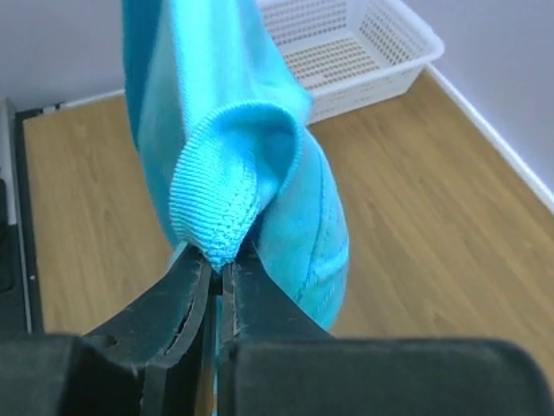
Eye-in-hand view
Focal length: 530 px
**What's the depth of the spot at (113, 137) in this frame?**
84.1 cm

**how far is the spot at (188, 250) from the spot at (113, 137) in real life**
77.1 cm

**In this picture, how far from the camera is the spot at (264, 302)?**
9.2 cm

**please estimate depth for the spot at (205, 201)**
12.6 cm

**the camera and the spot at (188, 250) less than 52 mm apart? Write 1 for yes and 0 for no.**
0

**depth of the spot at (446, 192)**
78.1 cm

